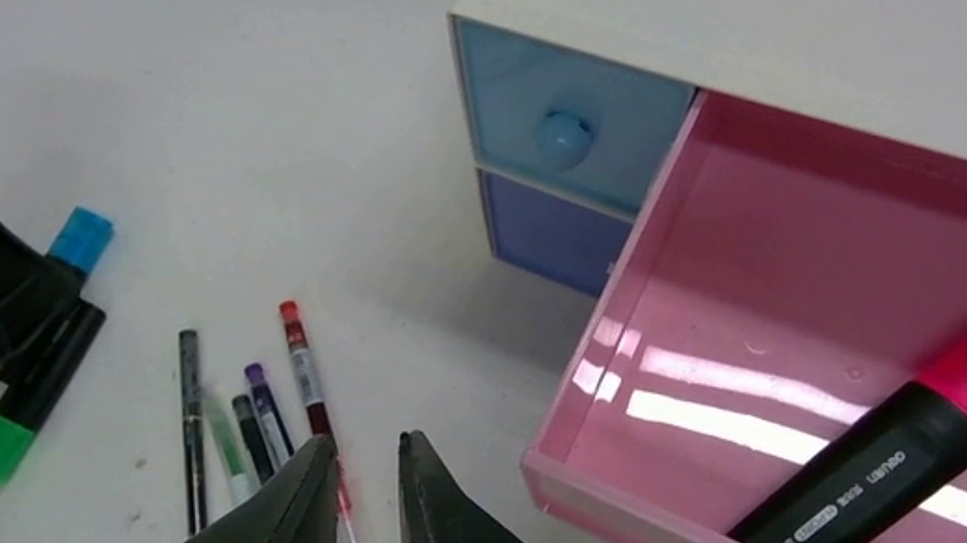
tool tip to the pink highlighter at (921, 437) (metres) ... 0.165
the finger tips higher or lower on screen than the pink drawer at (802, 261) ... lower
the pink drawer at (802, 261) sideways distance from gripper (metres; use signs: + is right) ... 0.143
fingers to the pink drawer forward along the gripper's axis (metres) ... 0.100
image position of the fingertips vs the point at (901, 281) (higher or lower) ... lower
